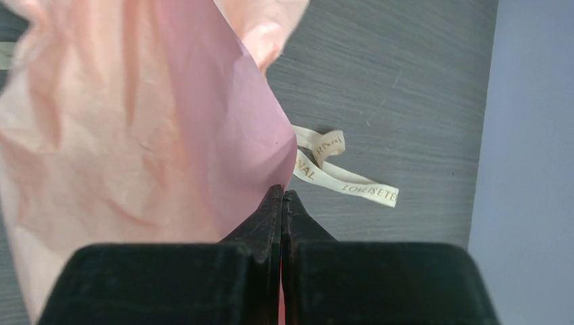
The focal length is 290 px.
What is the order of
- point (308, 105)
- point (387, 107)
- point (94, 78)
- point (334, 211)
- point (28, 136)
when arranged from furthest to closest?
point (387, 107) → point (334, 211) → point (308, 105) → point (94, 78) → point (28, 136)

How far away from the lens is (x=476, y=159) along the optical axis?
516mm

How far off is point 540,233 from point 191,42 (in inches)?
22.34

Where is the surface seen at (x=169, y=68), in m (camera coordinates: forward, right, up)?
(0.224, -0.092, 0.073)

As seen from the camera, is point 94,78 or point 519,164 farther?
point 519,164

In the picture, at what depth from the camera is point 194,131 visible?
0.221 meters

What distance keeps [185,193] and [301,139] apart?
14.1 cm

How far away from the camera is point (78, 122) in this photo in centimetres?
20.4

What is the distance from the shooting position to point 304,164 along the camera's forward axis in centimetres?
32.3

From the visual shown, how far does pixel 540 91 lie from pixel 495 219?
0.224m

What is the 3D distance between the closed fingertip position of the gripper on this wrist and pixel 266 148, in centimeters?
2.7

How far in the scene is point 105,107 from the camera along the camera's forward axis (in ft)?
0.697

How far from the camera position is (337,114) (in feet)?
1.144

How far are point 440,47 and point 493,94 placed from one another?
0.551 feet

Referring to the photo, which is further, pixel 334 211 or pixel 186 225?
pixel 334 211

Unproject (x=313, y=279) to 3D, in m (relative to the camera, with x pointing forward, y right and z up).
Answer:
(0.032, 0.003, -0.013)

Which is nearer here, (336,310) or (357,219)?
(336,310)

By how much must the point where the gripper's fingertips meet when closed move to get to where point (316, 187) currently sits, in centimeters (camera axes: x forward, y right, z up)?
(19.2, 3.5, -1.1)

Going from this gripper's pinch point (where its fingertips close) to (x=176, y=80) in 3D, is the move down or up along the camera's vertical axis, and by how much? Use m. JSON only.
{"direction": "up", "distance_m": 0.080}

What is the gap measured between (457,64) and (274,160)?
17.66 inches

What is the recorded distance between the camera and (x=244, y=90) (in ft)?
0.550

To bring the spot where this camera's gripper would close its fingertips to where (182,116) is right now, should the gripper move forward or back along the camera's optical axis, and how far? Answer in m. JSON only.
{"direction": "forward", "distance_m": 0.077}

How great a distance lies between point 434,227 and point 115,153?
45.4 centimetres

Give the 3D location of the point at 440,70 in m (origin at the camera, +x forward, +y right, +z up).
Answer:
(0.443, 0.231, 0.142)

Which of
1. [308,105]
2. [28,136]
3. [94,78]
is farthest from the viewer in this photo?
[308,105]

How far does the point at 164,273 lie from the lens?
0.032 metres

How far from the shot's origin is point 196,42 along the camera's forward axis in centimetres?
20.1
